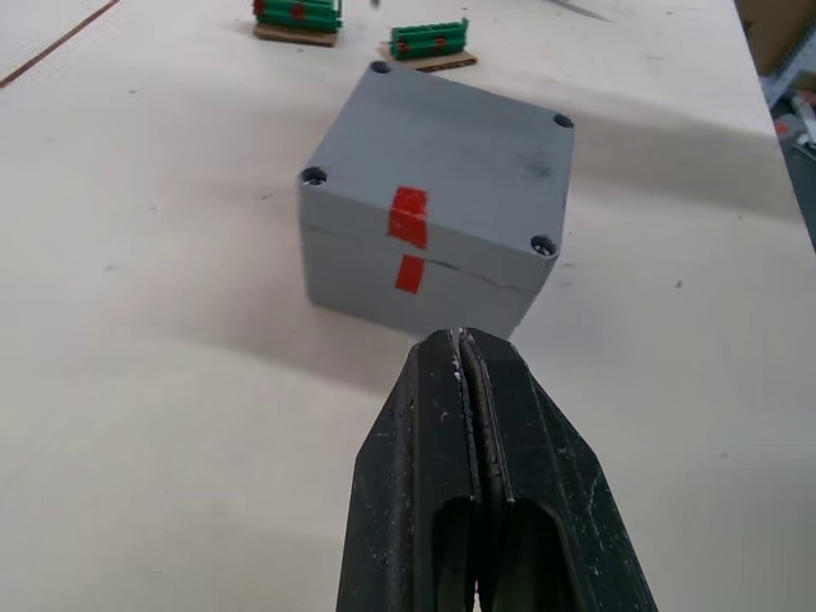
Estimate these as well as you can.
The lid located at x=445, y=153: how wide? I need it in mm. 72 mm
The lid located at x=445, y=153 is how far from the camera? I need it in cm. 15.0 cm
